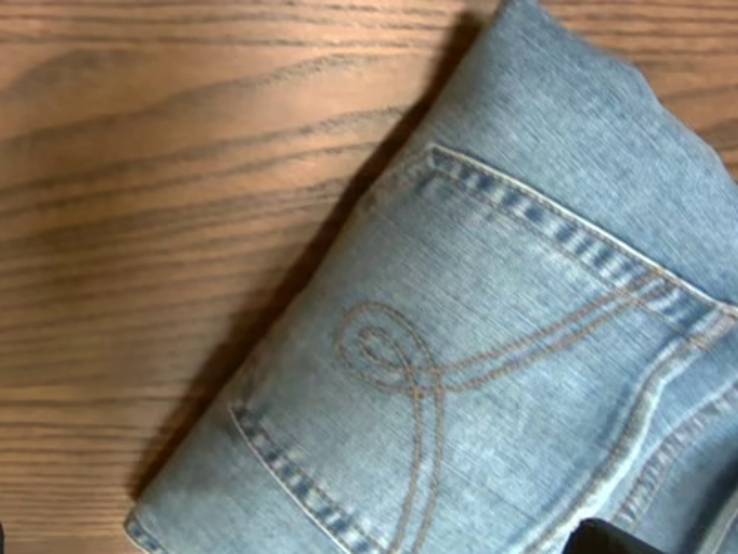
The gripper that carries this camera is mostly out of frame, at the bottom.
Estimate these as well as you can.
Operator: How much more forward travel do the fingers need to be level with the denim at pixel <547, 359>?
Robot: It's 88 millimeters.
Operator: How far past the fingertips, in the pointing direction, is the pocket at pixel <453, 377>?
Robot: 87 millimeters.
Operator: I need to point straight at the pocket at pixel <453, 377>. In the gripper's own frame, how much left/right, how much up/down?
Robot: Shift 52 millimeters to the right and 21 millimeters down.
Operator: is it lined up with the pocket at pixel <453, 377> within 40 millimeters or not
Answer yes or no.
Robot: No.
